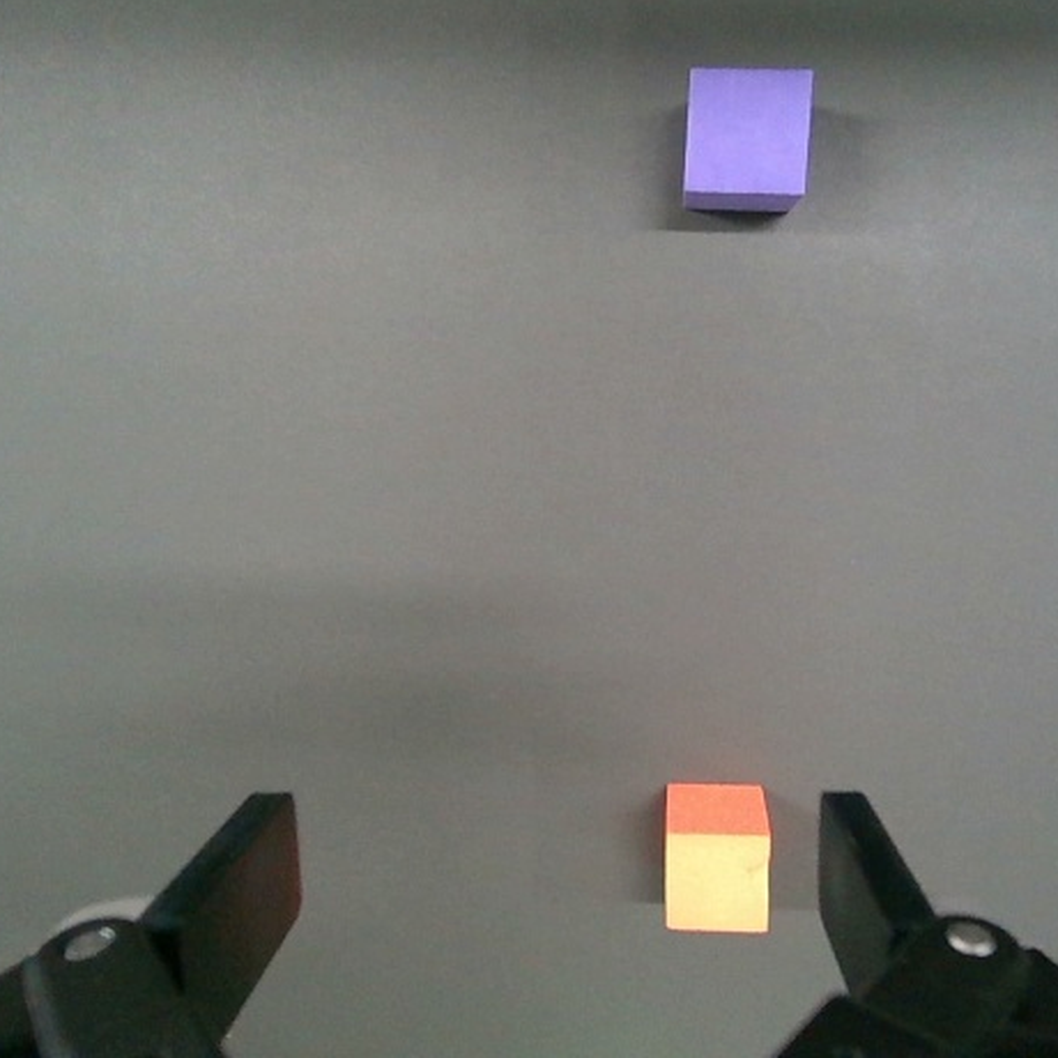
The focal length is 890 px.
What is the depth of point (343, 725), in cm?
58.7
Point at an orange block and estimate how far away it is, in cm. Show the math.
Position in the image: (718, 838)
Edge pixels: (717, 785), (717, 930)
Apparent size = 930 - 785 = 145 px
True size ≈ 8.4 cm
Distance = focal length × true size / apparent size = 890 × 8.4 / 145 = 51.6 cm
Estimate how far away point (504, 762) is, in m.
0.582
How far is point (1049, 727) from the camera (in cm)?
54.8
